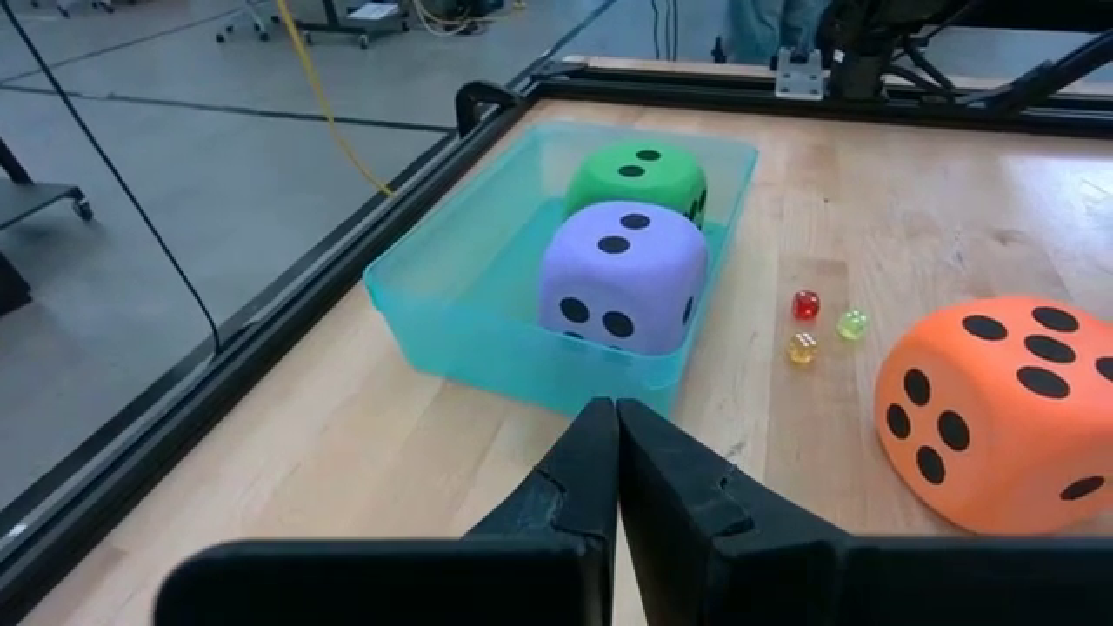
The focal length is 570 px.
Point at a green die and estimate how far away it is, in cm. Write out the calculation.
Pixel: (639, 171)
Endpoints: (576, 175), (704, 186)
Size in the image = sqrt((704 - 576)**2 + (186 - 175)**2) = 128 px
Physical size ~ 8.5 cm
Depth = focal length * physical size / size in the image = 570 * 8.5 / 128 = 37.9 cm
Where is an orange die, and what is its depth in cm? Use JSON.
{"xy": [995, 379], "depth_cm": 22.0}
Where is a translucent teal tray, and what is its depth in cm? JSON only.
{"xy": [449, 280], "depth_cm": 38.4}
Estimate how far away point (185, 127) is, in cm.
287.8
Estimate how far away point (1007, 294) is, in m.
0.379
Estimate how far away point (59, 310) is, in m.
1.812
